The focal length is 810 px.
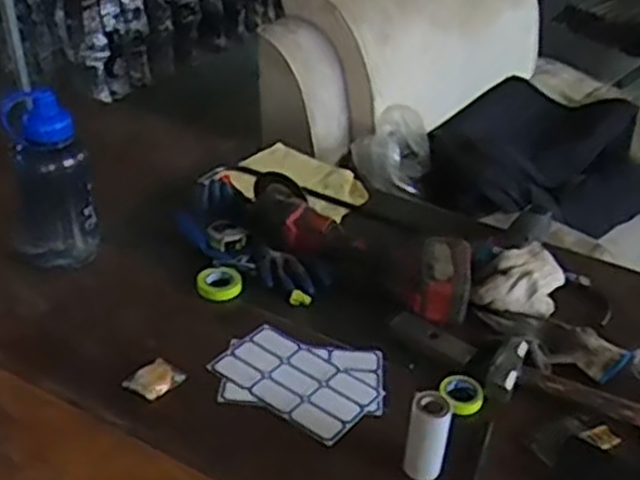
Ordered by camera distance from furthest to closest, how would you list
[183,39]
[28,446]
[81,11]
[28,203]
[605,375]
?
[183,39] > [81,11] > [28,203] > [605,375] > [28,446]

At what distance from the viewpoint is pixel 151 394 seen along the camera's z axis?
1010 millimetres

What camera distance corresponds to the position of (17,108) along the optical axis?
3.596 feet

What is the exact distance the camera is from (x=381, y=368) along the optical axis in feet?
3.45

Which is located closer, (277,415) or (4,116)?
(277,415)

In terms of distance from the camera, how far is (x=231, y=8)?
2763 mm

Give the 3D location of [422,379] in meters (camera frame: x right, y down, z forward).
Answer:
(0.140, 0.190, 1.094)

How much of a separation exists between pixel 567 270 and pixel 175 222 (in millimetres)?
614

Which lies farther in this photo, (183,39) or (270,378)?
(183,39)

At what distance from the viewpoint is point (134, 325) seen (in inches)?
43.54

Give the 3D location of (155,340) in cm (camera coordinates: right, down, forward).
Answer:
(-22.0, 13.5, 108.2)

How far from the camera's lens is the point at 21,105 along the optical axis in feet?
3.60

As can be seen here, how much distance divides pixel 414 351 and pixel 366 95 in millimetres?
960

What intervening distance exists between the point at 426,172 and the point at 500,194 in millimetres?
251

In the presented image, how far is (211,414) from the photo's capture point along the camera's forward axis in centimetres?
101.1

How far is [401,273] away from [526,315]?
7.35 inches

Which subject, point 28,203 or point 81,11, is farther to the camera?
point 81,11

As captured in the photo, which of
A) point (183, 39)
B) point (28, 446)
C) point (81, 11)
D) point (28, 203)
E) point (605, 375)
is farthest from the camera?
point (183, 39)

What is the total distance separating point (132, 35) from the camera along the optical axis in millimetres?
2287

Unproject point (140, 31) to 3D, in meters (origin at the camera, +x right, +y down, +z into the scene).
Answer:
(-0.512, -0.592, 2.308)

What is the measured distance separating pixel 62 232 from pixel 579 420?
774 mm

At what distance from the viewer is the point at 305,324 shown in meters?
1.16

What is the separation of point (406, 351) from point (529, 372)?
170 millimetres
